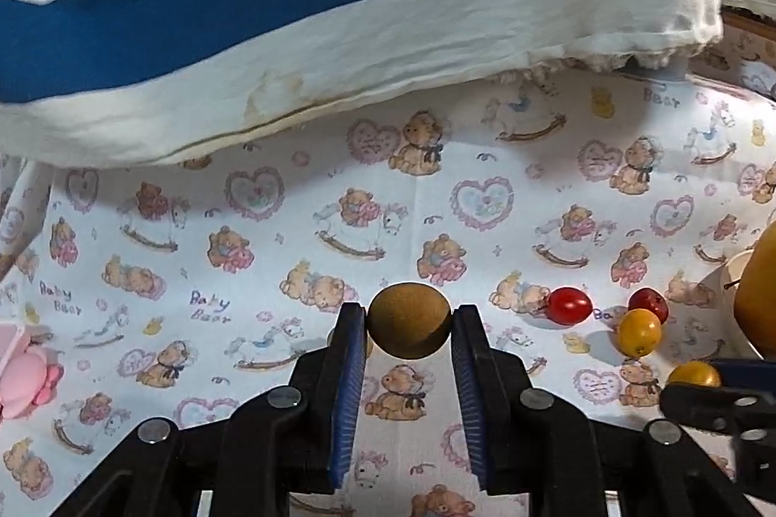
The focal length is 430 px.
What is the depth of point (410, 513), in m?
0.14
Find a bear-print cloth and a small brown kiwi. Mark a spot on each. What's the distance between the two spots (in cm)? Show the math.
Bear-print cloth: pixel (177, 292), depth ≈ 25.8 cm
Small brown kiwi: pixel (407, 317), depth ≈ 11.5 cm
Gap across the image ≈ 15.5 cm
Depth gap = 25.8 - 11.5 = 14.3 cm
Total distance = √(gap across the image² + depth gap²) = √(15.5² + 14.3²) = 21.1 cm
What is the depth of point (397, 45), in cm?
17.0
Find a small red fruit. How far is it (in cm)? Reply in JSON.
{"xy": [568, 304], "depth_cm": 24.2}
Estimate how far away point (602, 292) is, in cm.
26.6
